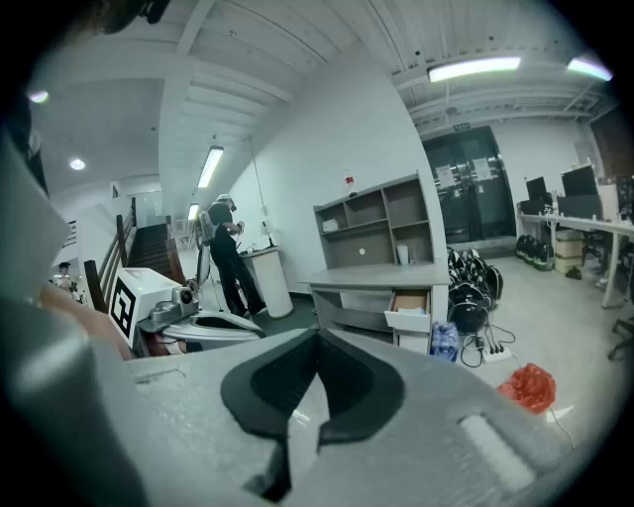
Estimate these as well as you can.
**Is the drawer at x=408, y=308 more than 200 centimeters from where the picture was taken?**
No

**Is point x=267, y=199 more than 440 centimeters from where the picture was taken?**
No

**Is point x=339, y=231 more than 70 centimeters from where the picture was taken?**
Yes

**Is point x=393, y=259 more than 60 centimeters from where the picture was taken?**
Yes

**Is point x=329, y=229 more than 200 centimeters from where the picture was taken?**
No

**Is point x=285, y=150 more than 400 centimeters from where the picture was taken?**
No

